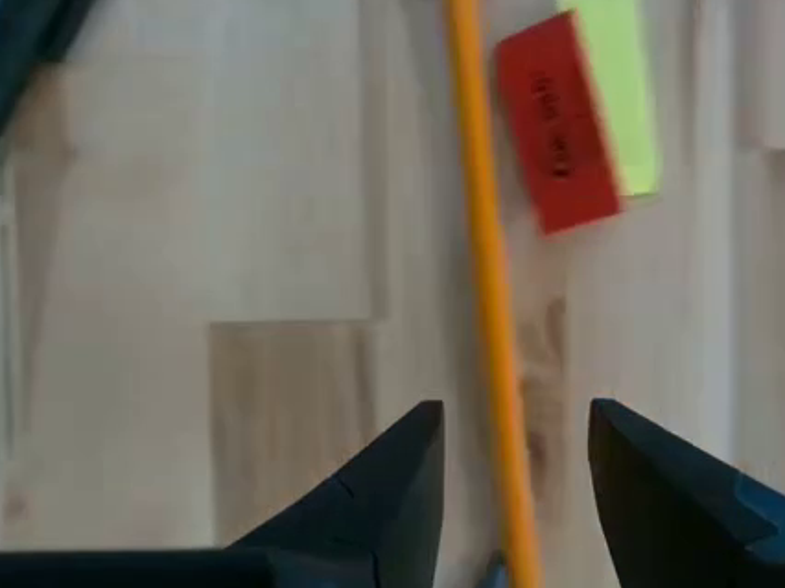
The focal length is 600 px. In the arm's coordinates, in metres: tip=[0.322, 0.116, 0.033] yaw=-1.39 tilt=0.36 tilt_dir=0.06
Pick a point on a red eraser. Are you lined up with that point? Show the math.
Red eraser: at (559, 120)
Spot straight below the gripper: (505, 400)
Gap right in the picture ≈ 0.011 m
Gap up in the picture ≈ 0.066 m
Picture right, in the arm's axes = (cos(yaw), sin(yaw)) = (cos(-1.39), sin(-1.39)) = (0.180, -0.984)
Picture up, in the arm's axes = (-sin(yaw), cos(yaw)) = (0.984, 0.180)
Move = gap right * picture right + gap up * picture up = 0.011 * (0.180, -0.984) + 0.066 * (0.984, 0.180) = (0.067, 0.001) m
Goal = tip + move = (0.322, 0.116) + (0.067, 0.001) = (0.389, 0.117) m
Distance to move = sqrt(0.067^2 + 0.001^2) = 0.067 m
Lined up (within 0.02 m)? 0.067 >= 0.02, so no
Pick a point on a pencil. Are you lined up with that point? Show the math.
Pencil: at (491, 340)
Spot straight below the gripper: (505, 400)
Gap right in the picture ≈ -0.004 m
Gap up in the picture ≈ 0.014 m
Picture right, in the arm's axes = (cos(yaw), sin(yaw)) = (cos(-1.39), sin(-1.39)) = (0.180, -0.984)
Picture up, in the arm's axes = (-sin(yaw), cos(yaw)) = (0.984, 0.180)
Move = gap right * picture right + gap up * picture up = -0.004 * (0.180, -0.984) + 0.014 * (0.984, 0.180) = (0.013, 0.006) m
Goal = tip + move = (0.322, 0.116) + (0.013, 0.006) = (0.335, 0.122) m
Distance to move = sqrt(0.013^2 + 0.006^2) = 0.014 m
Lined up (within 0.02 m)? 0.014 < 0.02, so yes
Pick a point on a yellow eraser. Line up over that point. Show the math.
Yellow eraser: at (623, 82)
Spot straight below the gripper: (505, 400)
Gap right in the picture ≈ 0.028 m
Gap up in the picture ≈ 0.077 m
Picture right, in the arm's axes = (cos(yaw), sin(yaw)) = (cos(-1.39), sin(-1.39)) = (0.180, -0.984)
Picture up, in the arm's axes = (-sin(yaw), cos(yaw)) = (0.984, 0.180)
Move = gap right * picture right + gap up * picture up = 0.028 * (0.180, -0.984) + 0.077 * (0.984, 0.180) = (0.081, -0.014) m
Goal = tip + move = (0.322, 0.116) + (0.081, -0.014) = (0.403, 0.102) m
Distance to move = sqrt(0.081^2 + (-0.014)^2) = 0.082 m
Lined up to begin with (within 0.02 m)? 0.082 >= 0.02, so no
